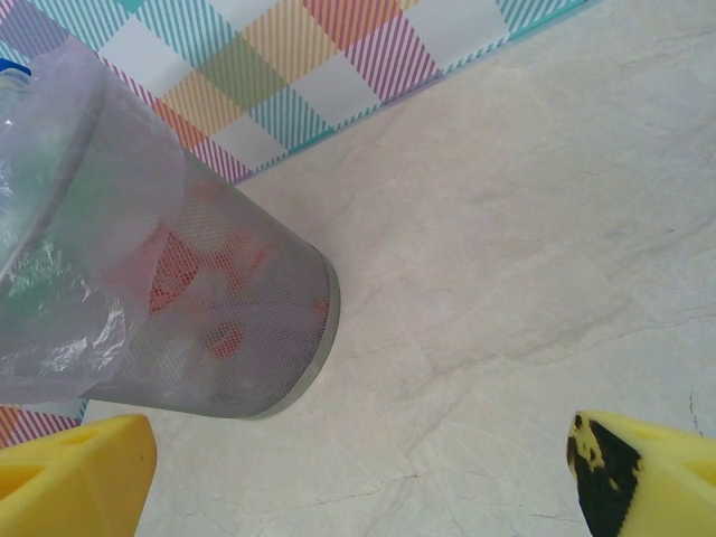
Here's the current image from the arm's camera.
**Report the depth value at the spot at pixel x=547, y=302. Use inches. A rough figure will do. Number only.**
13

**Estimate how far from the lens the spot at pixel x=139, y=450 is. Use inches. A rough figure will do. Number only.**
3

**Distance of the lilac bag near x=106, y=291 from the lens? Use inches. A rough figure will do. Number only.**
10

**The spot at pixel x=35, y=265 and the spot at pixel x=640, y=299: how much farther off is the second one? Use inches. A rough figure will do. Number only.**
2

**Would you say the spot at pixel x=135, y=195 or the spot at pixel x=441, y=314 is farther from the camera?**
spot at pixel x=441, y=314

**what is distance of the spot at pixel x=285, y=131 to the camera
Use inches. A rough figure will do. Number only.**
26

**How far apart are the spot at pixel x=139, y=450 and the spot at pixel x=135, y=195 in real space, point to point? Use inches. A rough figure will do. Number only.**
9

